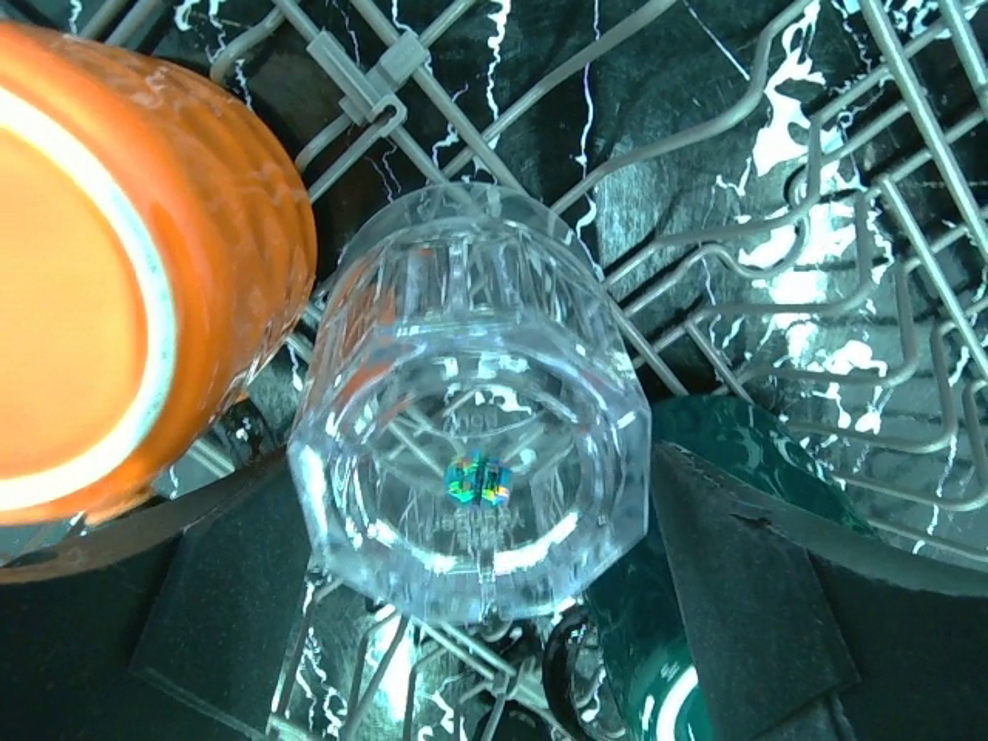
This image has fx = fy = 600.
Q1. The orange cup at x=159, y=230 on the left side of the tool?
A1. Yes.

